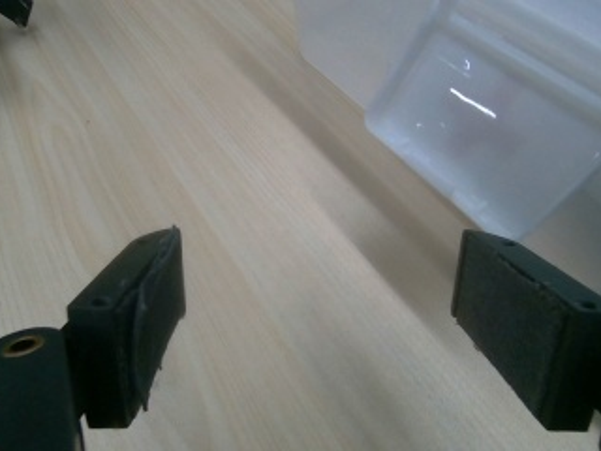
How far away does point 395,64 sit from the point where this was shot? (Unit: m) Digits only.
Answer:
0.143
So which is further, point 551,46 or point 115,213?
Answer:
point 115,213
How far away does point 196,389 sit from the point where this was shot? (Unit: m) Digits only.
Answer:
0.161
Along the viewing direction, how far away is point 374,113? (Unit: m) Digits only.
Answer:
0.148
